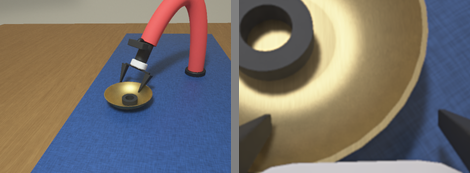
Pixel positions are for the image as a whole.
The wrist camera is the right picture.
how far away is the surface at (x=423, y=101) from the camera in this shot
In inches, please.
7.5 inches
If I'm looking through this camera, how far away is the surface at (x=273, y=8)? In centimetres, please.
17.9 centimetres
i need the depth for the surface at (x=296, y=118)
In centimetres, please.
17.0 centimetres
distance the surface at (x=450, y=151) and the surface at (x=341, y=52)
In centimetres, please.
9.5 centimetres
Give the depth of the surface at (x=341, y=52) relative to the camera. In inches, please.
7.5 inches
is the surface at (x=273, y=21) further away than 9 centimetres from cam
Yes
